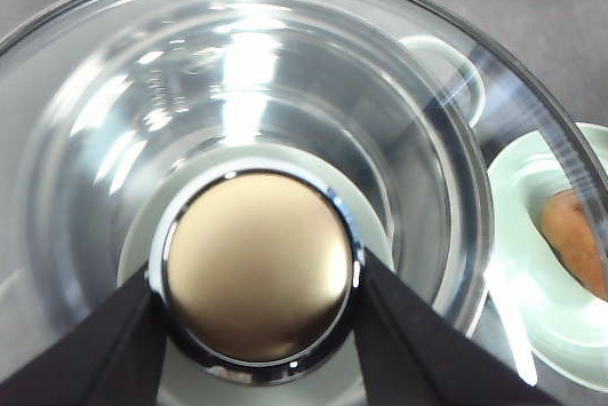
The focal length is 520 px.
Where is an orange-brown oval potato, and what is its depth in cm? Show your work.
Location: (564, 222)
Edge pixels: (553, 197), (593, 293)
Size in the image = √((593 − 553)² + (293 − 197)²) = 104 px
Physical size ≈ 7.8 cm
Depth = focal length × physical size / size in the image = 520 × 7.8 / 104 = 39.0 cm
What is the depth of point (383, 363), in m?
0.091
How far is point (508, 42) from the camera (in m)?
0.488
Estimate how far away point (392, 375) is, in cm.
8.7
